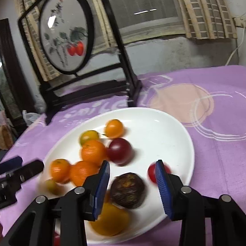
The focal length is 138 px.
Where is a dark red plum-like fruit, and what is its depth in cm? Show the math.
Pixel: (119, 151)
Edge pixels: (109, 144), (131, 159)
Apparent size = √((131 − 109)² + (159 − 144)²) = 27 px
True size ≈ 3.8 cm
Distance = focal length × true size ÷ apparent size = 138 × 3.8 ÷ 27 = 19.4 cm
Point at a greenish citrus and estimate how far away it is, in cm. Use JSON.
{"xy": [89, 136], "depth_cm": 23.5}
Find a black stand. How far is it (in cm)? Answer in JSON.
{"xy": [64, 32], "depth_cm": 28.5}
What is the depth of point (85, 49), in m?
0.296
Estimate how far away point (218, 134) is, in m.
0.192
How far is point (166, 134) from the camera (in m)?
0.218
